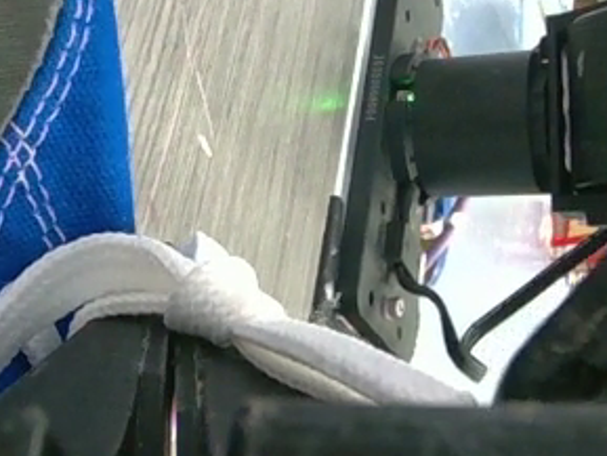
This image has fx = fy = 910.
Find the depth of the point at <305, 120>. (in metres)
0.339m
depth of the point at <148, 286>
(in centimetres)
10.9cm
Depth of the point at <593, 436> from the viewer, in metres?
0.035m
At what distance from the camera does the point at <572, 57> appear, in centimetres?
36.2cm
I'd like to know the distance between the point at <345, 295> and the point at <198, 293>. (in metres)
0.255m
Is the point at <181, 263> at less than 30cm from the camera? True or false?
True
